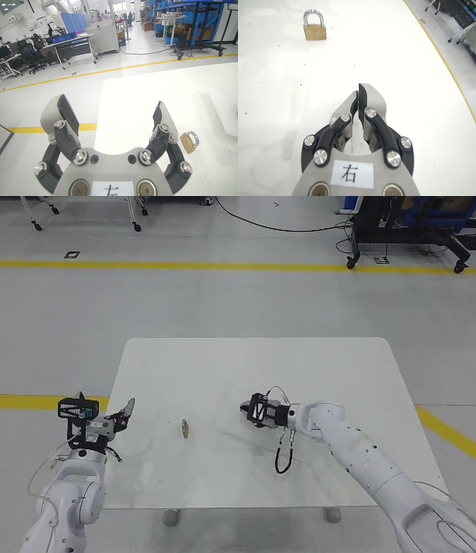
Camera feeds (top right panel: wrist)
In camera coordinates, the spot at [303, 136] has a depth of 6 in.
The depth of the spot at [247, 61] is 6 in.
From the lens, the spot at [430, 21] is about 77 in away.
